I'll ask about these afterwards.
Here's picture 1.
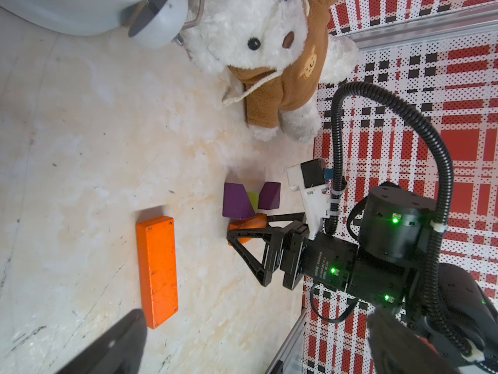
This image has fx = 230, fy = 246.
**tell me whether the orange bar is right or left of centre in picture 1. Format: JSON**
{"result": "left"}

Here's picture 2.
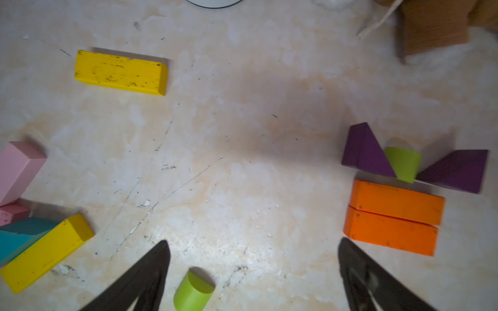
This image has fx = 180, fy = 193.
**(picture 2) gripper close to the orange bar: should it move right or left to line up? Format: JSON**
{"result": "right"}

